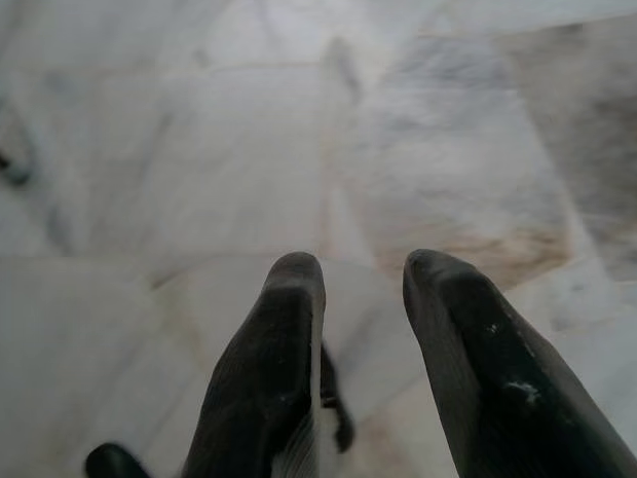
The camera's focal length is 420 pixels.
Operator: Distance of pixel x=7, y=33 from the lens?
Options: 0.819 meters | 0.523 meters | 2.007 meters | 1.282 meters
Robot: 0.819 meters
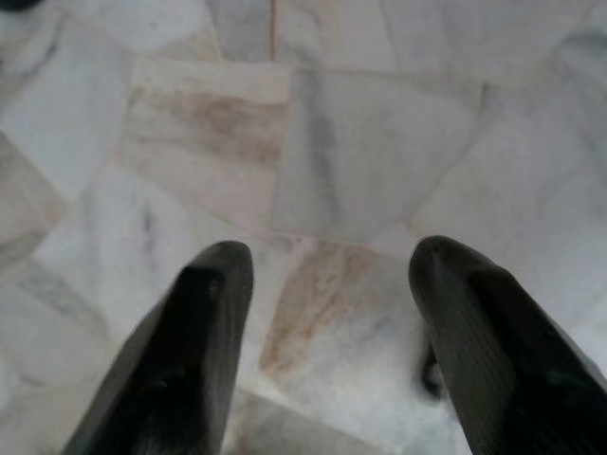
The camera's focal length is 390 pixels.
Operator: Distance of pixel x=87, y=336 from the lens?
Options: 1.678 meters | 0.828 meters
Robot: 0.828 meters
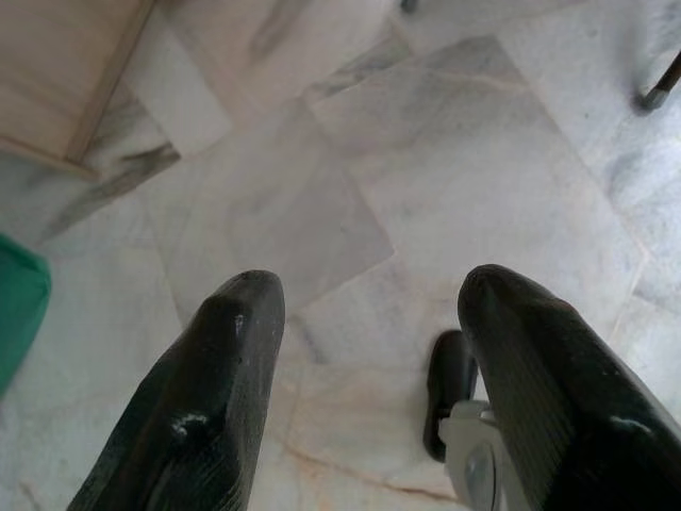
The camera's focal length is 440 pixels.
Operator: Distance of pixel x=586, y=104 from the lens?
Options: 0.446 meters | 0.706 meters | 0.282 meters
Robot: 0.706 meters
